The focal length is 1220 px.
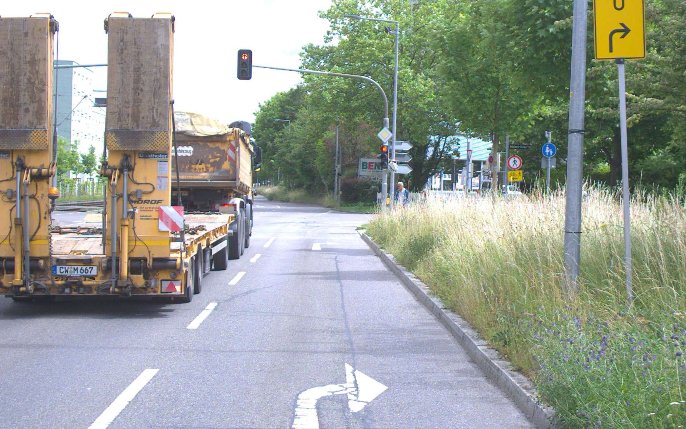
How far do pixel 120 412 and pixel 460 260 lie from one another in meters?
8.48

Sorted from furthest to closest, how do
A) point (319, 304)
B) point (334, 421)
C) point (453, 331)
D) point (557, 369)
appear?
point (319, 304) → point (453, 331) → point (334, 421) → point (557, 369)

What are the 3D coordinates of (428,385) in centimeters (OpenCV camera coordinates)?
(69, 138, 972)

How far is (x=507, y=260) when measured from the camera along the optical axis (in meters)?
14.0

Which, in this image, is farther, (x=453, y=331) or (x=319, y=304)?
(x=319, y=304)

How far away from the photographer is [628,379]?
6384mm

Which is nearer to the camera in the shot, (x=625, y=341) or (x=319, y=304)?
(x=625, y=341)

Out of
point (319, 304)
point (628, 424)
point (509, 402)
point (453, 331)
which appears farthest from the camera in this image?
point (319, 304)

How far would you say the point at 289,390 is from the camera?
9467 mm

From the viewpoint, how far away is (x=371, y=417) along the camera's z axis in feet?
27.6

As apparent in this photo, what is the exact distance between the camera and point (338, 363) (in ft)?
35.8

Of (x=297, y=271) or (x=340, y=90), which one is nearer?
(x=297, y=271)

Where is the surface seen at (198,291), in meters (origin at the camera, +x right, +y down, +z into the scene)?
(-1.83, 1.04, 15.77)

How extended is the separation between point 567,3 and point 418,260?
503cm

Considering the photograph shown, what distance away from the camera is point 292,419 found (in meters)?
8.29

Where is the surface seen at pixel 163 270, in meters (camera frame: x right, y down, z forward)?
(-2.02, 0.68, 13.99)

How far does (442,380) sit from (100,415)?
2950mm

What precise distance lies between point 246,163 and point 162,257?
11.0 metres

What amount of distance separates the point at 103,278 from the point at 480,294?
453 cm

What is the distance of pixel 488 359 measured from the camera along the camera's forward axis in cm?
1042

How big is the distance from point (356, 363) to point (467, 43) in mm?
20227

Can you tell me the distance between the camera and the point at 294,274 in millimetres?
21619

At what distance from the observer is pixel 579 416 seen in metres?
6.51
